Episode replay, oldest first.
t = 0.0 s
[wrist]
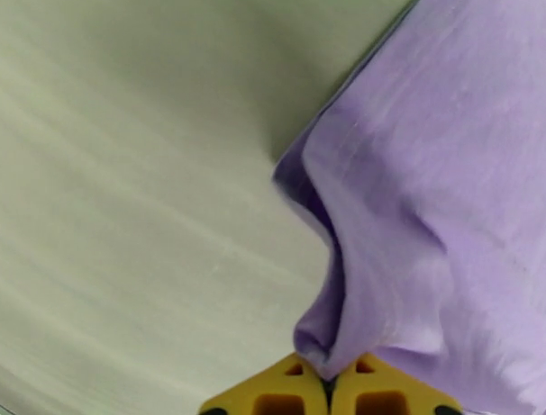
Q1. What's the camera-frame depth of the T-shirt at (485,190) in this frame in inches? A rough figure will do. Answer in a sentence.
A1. Relative to the camera, the T-shirt at (485,190) sits at a depth of 7 in.

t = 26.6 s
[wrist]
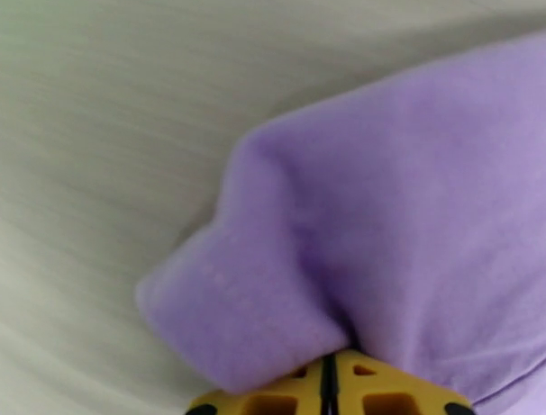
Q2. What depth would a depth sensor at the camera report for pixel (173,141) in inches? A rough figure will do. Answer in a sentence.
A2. The camera is separated from pixel (173,141) by 3 in.

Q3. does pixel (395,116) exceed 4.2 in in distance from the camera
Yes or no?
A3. No.

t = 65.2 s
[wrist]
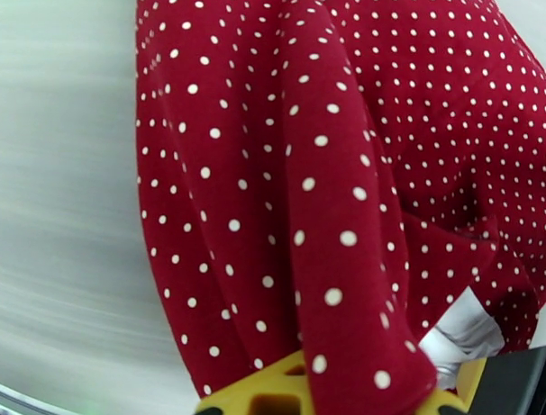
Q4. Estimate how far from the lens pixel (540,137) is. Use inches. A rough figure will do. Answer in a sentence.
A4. The camera sees pixel (540,137) at a depth of 8 in.

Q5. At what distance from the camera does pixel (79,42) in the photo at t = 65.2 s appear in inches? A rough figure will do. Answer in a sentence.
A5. Pixel (79,42) in the photo at t = 65.2 s lies at roughly 8 in from the camera.

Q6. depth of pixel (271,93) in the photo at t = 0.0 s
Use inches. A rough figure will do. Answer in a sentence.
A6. The depth of pixel (271,93) in the photo at t = 0.0 s is 6 in.

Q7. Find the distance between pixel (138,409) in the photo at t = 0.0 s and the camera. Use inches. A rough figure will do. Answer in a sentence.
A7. Seen from the camera, pixel (138,409) in the photo at t = 0.0 s lies at a depth of 7 in.

